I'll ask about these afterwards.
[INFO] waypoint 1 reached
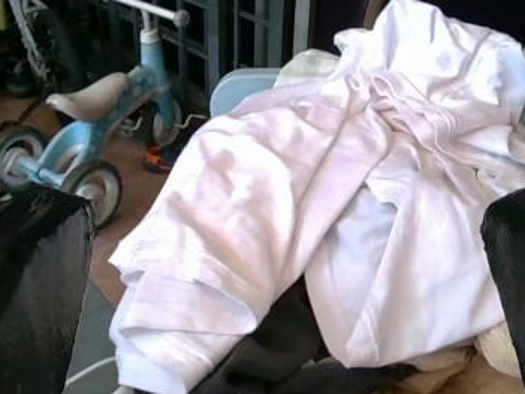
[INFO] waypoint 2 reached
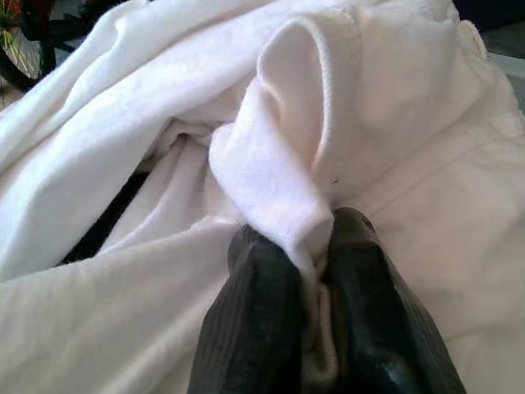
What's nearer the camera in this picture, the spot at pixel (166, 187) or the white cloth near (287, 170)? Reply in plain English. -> The white cloth near (287, 170) is in front.
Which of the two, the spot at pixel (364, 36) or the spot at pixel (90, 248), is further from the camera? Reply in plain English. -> The farther one is the spot at pixel (90, 248).
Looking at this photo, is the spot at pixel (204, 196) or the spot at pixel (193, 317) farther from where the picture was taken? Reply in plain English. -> My answer is the spot at pixel (204, 196).
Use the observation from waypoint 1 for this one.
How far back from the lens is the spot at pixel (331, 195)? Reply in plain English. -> The depth is 14.6 in.
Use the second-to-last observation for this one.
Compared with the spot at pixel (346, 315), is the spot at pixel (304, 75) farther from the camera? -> yes
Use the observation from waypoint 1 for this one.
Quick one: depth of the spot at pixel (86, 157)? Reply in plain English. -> The depth is 54.6 in.
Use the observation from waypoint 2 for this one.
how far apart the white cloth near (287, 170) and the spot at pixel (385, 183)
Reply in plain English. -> That's roughly 1.6 in.
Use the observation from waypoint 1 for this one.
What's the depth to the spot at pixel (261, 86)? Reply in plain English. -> Close to 23.9 in.
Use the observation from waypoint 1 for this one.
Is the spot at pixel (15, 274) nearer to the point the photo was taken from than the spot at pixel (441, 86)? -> yes
